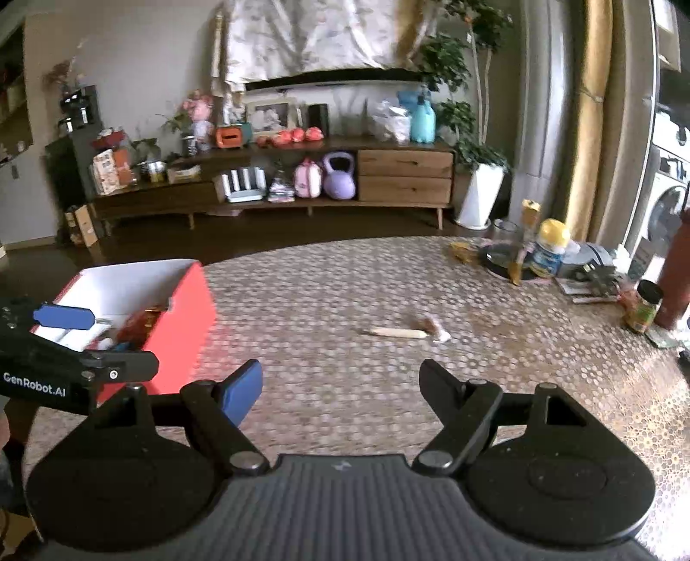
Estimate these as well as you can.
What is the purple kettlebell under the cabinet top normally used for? It is normally used for strength exercise.
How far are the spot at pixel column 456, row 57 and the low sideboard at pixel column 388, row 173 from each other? 76.1 cm.
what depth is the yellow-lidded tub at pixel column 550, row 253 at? 51.7 cm.
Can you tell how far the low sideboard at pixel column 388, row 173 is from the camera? 162.4 cm.
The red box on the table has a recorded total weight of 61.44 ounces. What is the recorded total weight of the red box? 61.44 ounces
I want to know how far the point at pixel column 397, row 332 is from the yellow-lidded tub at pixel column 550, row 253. 34.5 cm.
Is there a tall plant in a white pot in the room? Yes, a tall leafy plant stands in a white pot.
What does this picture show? A black gripper with blue-tipped jaws faces a patterned tabletop holding a red box and various items, with a wooden cabinet and a plant in the room behind.
